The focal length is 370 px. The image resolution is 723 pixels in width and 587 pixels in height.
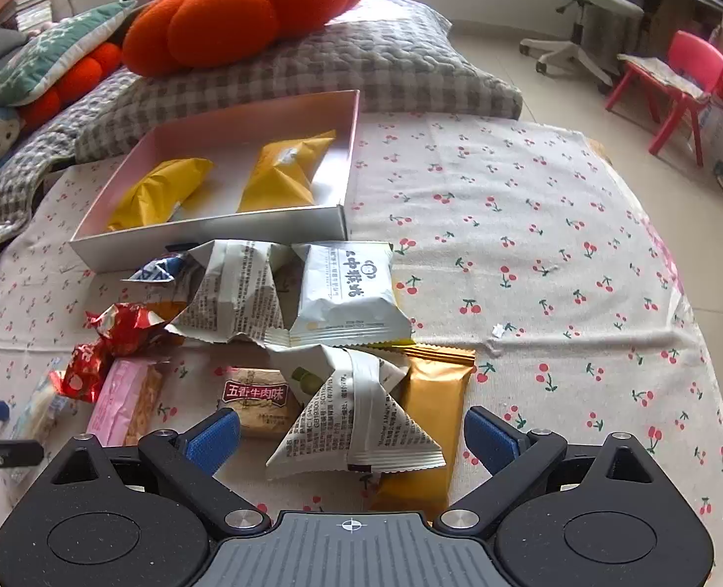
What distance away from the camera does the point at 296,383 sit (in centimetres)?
17.4

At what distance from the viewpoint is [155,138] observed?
0.364 m

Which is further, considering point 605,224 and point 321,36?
point 321,36

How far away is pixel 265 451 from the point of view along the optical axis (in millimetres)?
180

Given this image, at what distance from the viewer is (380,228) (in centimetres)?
27.5

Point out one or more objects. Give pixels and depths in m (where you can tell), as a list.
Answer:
- white triangular packet [357, 416]: 0.120 m
- gold packet [430, 425]

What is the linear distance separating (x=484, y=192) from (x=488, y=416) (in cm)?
23.4

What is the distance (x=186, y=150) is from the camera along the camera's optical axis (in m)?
0.382

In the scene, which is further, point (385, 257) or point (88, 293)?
point (88, 293)

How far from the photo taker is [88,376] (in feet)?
0.613

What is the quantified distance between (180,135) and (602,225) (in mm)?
449

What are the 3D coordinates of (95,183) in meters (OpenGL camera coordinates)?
(-0.361, 0.159, -0.393)

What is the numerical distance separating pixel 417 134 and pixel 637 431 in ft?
1.095

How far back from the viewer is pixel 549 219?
0.899 ft

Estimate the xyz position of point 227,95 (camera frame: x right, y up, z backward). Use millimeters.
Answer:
(-163, 250, -390)

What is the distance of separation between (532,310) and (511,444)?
0.155m

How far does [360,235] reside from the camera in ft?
0.894

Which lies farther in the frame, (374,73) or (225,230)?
(374,73)
